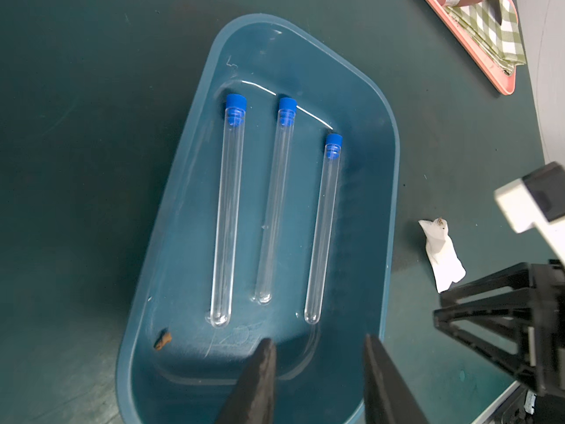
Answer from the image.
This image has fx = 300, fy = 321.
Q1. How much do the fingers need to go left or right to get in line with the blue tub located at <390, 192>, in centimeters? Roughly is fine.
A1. 6 centimeters right

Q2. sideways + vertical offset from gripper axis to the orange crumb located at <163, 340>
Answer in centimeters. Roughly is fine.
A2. 10 centimeters left, then 7 centimeters down

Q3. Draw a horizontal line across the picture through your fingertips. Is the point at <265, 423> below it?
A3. yes

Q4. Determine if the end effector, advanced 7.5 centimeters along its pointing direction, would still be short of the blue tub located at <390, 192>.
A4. yes

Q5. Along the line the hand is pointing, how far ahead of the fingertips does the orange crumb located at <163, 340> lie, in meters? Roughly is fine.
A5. 0.06 meters

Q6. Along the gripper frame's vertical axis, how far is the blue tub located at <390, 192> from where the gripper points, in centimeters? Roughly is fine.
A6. 2 centimeters down

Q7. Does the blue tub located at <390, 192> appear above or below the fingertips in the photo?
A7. above

